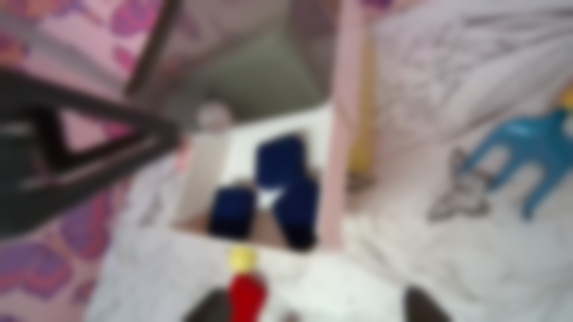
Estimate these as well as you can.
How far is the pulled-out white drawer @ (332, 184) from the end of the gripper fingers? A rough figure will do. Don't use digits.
Twelve centimetres.
